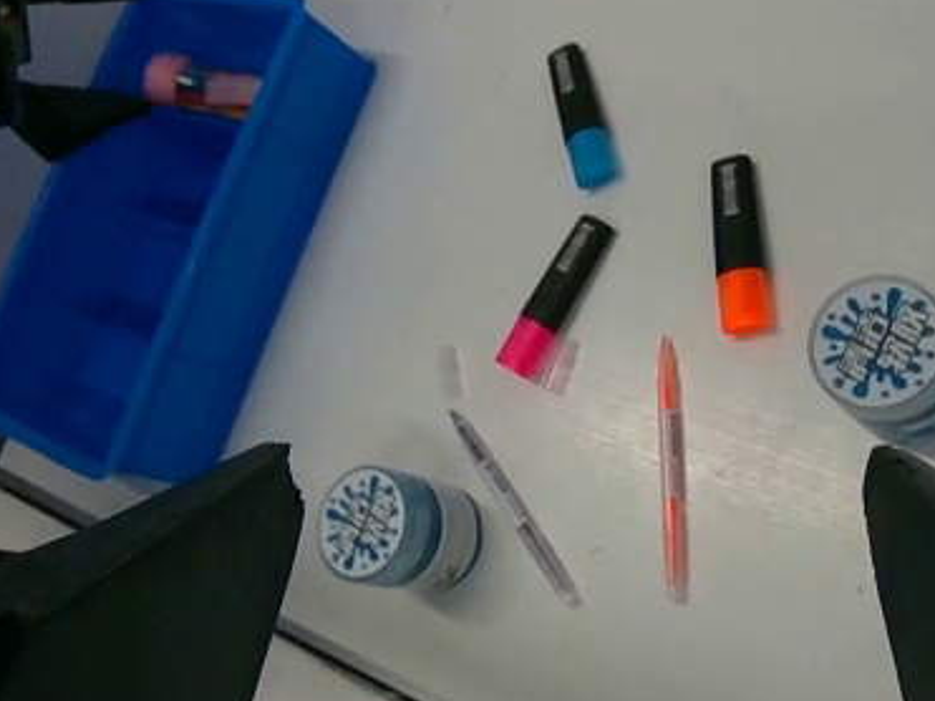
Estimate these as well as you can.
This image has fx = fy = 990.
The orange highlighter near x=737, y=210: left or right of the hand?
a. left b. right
b.
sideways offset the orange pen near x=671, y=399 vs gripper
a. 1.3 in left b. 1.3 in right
b.
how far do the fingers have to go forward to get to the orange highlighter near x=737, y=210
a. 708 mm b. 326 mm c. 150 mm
b.
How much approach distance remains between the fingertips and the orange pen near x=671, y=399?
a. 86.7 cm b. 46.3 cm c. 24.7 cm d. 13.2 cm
c.
